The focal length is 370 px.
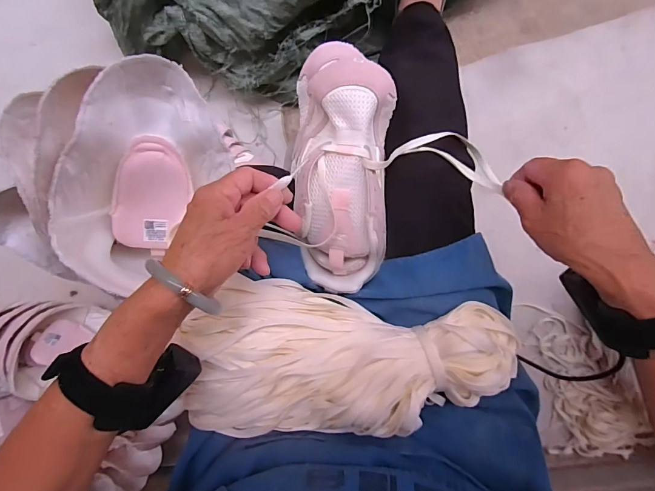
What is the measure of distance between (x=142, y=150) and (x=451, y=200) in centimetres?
32.2

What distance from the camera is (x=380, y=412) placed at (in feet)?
1.060

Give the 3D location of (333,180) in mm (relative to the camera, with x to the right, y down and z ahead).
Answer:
(4, -64, 370)

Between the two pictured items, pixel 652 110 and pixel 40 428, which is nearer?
pixel 40 428

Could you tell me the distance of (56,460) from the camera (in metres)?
0.228

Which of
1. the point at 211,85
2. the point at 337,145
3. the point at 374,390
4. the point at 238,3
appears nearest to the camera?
the point at 374,390

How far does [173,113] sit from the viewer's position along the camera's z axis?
1.129 feet

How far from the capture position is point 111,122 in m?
0.311

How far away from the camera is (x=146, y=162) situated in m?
0.356

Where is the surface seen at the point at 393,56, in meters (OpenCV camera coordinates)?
(0.095, -0.280, 0.564)

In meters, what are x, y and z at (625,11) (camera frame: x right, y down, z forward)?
(0.536, -0.424, 0.730)

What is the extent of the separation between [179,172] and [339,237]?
0.177 m

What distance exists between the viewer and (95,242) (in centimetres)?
36.6

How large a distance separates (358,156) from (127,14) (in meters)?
0.542

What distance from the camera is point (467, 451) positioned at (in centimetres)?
35.4

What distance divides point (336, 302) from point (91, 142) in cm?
27.7

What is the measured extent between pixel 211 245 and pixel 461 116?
0.374m

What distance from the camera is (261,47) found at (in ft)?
2.012

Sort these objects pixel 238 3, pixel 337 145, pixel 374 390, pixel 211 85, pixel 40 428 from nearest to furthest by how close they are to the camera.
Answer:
pixel 40 428
pixel 374 390
pixel 337 145
pixel 238 3
pixel 211 85

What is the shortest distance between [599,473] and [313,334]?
2.556 ft

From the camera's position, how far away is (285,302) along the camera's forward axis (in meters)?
0.365

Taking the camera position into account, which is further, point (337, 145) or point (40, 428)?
point (337, 145)

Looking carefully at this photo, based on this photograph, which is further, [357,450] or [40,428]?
[357,450]
